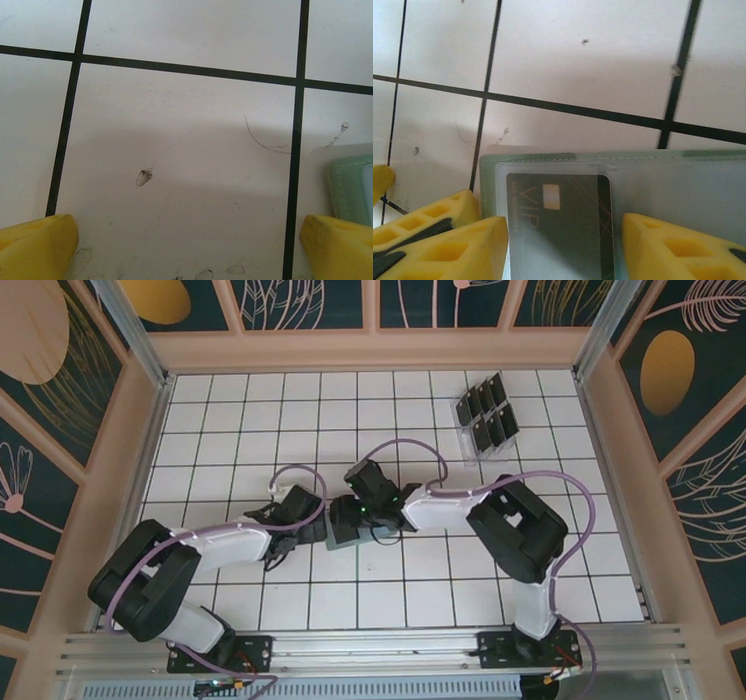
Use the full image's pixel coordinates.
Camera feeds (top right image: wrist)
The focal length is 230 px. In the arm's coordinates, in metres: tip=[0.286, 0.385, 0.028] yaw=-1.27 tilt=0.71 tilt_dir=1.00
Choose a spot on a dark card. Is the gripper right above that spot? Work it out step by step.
Dark card: at (559, 227)
Where the gripper would land: (575, 220)
Gap right in the picture ≈ -0.008 m
Gap up in the picture ≈ -0.004 m
Picture right, in the arm's axes = (cos(yaw), sin(yaw)) = (cos(-1.27), sin(-1.27)) = (0.296, -0.955)
Picture up, in the arm's axes = (-sin(yaw), cos(yaw)) = (0.955, 0.296)
Move = gap right * picture right + gap up * picture up = -0.008 * (0.296, -0.955) + (-0.004) * (0.955, 0.296) = (-0.006, 0.006) m
New position = tip + move = (0.286, 0.385) + (-0.006, 0.006) = (0.280, 0.391) m
Distance to move = sqrt((-0.006)^2 + 0.006^2) = 0.008 m
Lined up (within 0.02 m)? 0.008 < 0.02, so yes
